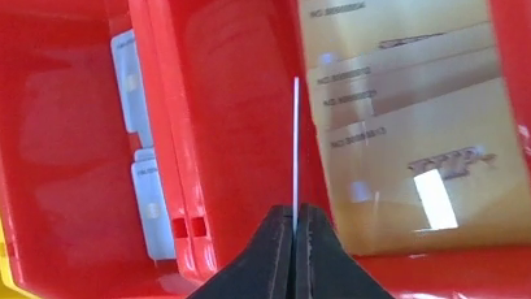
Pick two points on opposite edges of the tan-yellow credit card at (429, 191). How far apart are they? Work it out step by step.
True size ≈ 5.6 cm
Edges: (407, 106), (444, 248)
Size in the image = √((444 − 407)² + (248 − 106)²) = 147 px
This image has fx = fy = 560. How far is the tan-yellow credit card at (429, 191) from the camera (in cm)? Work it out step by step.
Distance from the camera = focal length × true size / size in the image = 560 × 5.6 / 147 = 21.3 cm
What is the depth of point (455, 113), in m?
0.207
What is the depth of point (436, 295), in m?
0.188
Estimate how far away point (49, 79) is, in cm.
28.3
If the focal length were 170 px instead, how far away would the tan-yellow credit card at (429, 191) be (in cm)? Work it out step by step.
Distance from the camera = focal length × true size / size in the image = 170 × 5.6 / 147 = 6.5 cm
